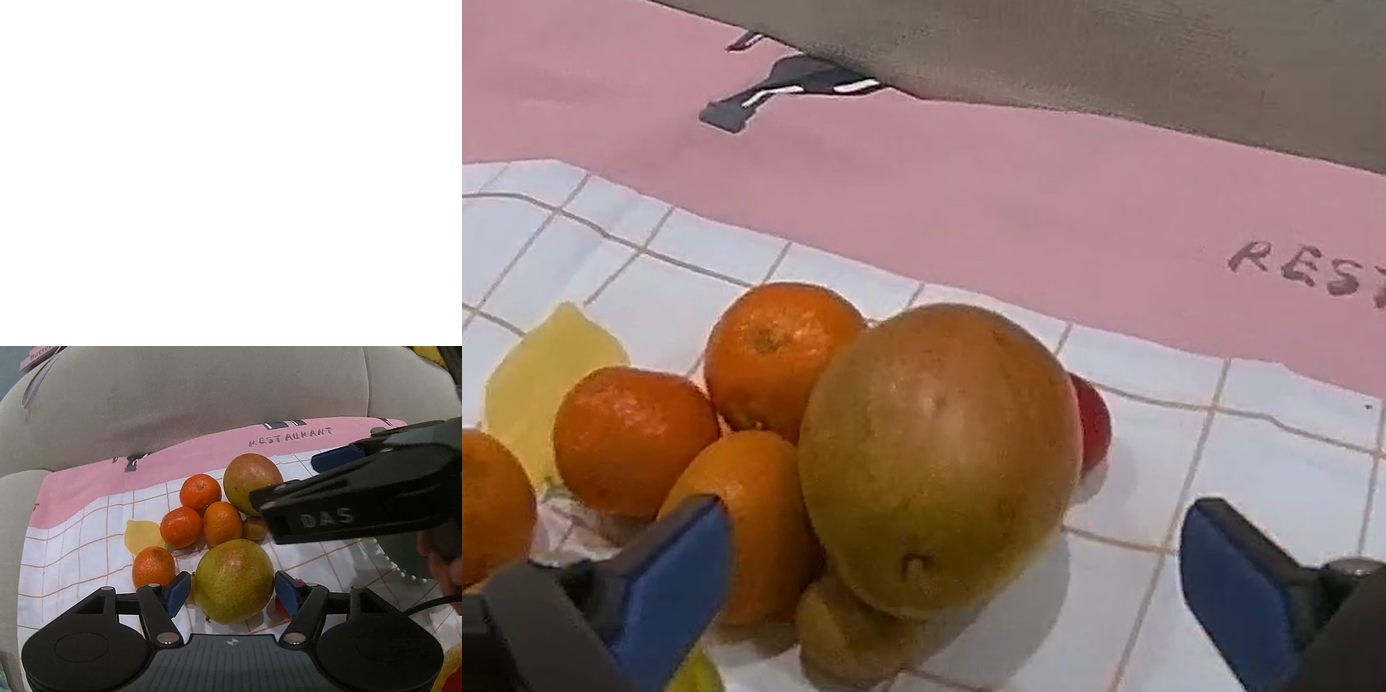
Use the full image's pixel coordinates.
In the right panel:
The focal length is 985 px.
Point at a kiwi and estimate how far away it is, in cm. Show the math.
Location: (849, 631)
Edge pixels: (796, 608), (903, 669)
Apparent size = √((903 - 796)² + (669 - 608)²) = 123 px
Actual size ≈ 2.7 cm
Depth = focal length × actual size / apparent size = 985 × 2.7 / 123 = 21.6 cm
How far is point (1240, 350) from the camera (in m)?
0.280
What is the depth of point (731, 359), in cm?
23.8
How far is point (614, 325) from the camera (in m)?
0.300
